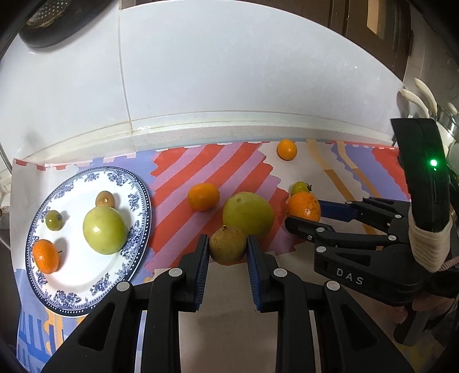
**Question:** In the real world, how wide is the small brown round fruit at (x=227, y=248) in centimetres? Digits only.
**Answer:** 2.3

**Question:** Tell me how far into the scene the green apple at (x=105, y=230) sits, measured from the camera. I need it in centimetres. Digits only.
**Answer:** 13.0

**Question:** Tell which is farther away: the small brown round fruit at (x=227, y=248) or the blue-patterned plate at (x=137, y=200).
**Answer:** blue-patterned plate

